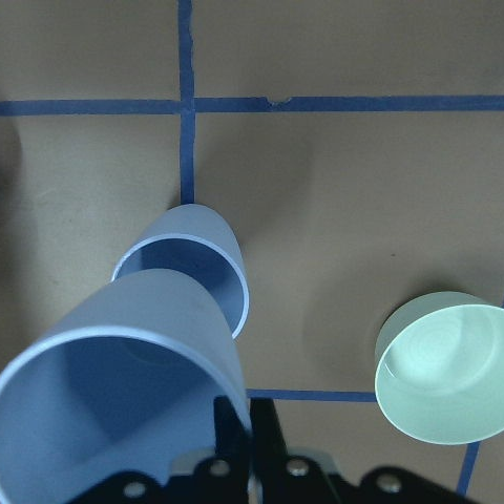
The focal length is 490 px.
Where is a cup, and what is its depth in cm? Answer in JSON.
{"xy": [459, 370], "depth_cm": 39.2}
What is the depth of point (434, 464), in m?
0.43
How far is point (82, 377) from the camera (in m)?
0.21
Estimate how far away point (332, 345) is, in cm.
39.3
